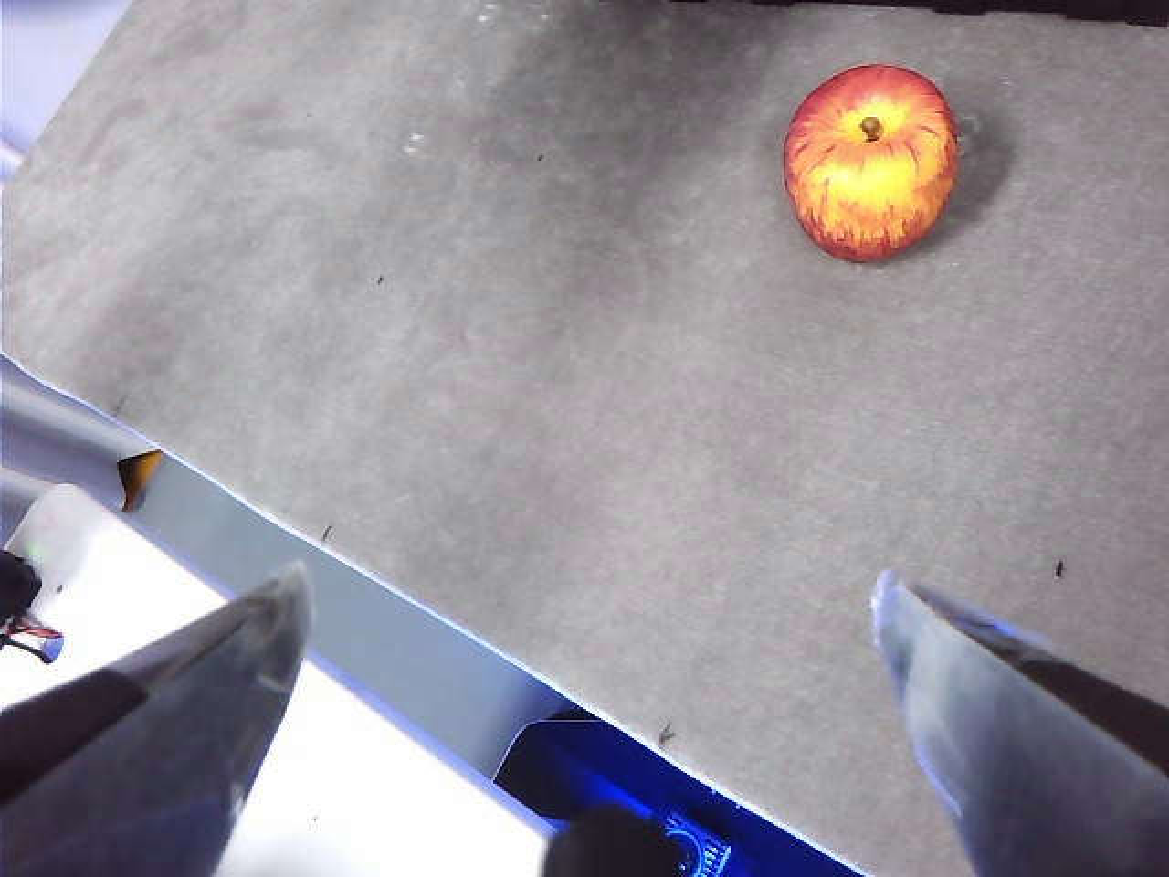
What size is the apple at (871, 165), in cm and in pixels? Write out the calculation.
Real size ≈ 7.9 cm
Endpoints: (871, 64), (871, 262)
Size in pixels = 262 − 64 = 198 px
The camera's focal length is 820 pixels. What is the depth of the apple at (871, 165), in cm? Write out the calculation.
Distance from the camera = focal length × real size ÷ size in pixels = 820 × 7.9 ÷ 198 = 32.7 cm
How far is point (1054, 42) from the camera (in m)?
0.382
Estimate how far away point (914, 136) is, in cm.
32.2
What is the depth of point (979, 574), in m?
0.314
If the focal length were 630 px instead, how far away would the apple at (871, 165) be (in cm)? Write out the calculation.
Distance from the camera = focal length × real size ÷ size in pixels = 630 × 7.9 ÷ 198 = 25.1 cm
